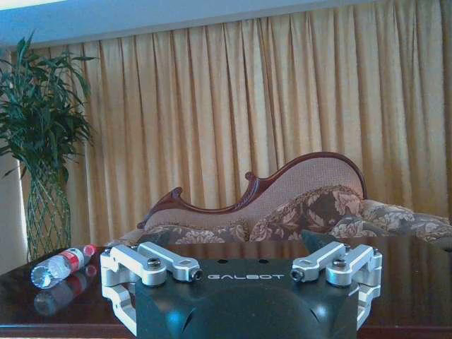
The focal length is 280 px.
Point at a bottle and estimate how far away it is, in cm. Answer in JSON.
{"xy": [61, 265], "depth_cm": 68.5}
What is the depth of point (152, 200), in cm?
273.5
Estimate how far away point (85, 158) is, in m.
2.789
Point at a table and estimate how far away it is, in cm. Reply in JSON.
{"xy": [409, 283], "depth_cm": 55.7}
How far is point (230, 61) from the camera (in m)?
2.579
